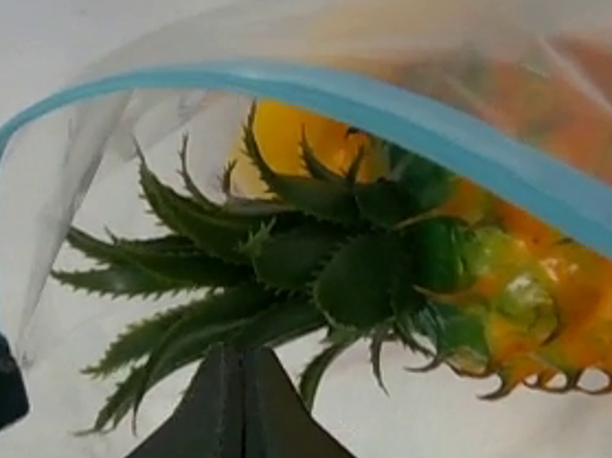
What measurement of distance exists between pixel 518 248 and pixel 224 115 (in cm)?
18.2

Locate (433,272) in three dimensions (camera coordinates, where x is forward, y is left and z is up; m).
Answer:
(0.216, -0.031, -0.011)

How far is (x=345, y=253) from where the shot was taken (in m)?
0.207

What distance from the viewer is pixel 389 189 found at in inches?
8.46

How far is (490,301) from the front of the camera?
0.213 meters

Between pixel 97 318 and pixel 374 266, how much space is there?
0.678 feet

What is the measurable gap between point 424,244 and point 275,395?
106mm

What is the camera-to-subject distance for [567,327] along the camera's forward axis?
21.0 cm

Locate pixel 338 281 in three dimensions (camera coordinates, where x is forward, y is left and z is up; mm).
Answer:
(204, -8, -13)

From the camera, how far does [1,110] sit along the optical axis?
39.1 centimetres

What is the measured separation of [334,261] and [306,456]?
0.112 metres

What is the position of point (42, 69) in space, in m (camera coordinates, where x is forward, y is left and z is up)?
(0.383, 0.119, 0.072)

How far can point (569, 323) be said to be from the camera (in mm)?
210

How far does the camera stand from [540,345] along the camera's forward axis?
0.214m

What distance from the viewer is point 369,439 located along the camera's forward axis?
1.169ft

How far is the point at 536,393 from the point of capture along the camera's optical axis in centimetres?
33.9
